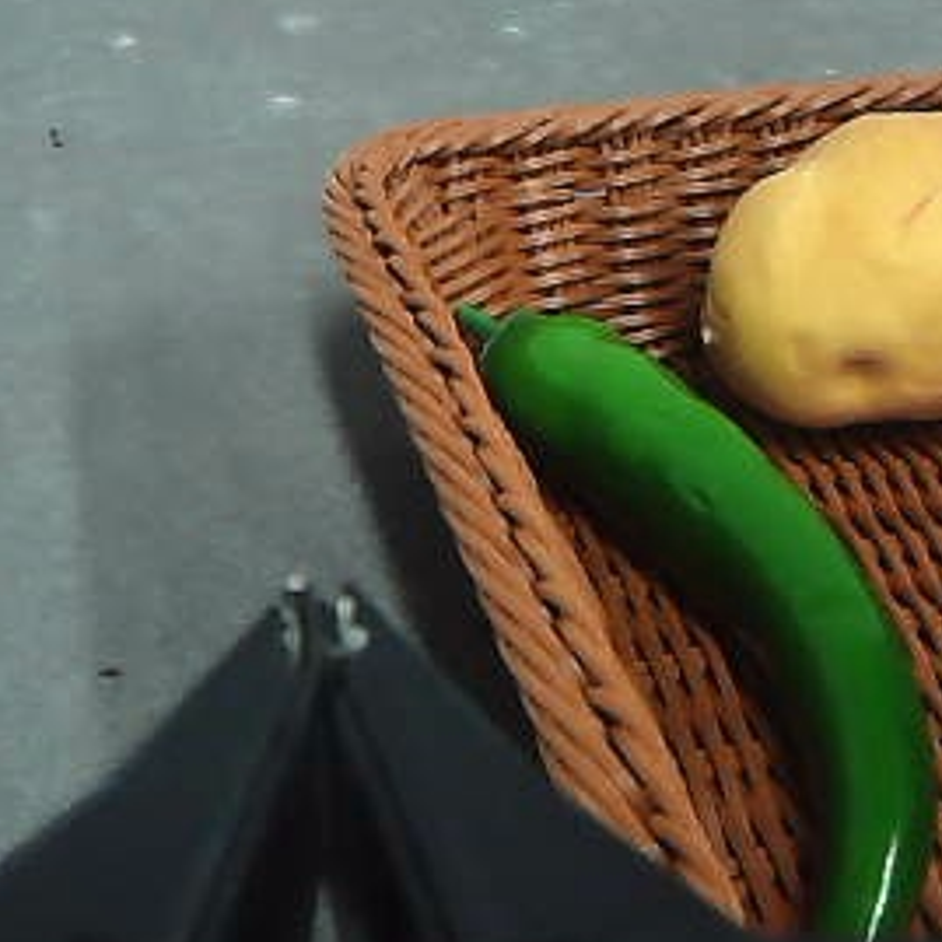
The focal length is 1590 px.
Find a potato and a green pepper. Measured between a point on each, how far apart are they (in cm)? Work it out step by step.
Potato: pixel (912, 271), depth ≈ 30.7 cm
Green pepper: pixel (688, 492), depth ≈ 28.3 cm
Offset across the image ≈ 6.3 cm
Depth offset = 30.7 - 28.3 = 2.4 cm
Distance = √(offset across the image² + depth offset²) = √(6.3² + 2.4²) = 6.7 cm
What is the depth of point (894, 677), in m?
0.25
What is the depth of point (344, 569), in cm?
32.7
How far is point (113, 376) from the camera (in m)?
0.39
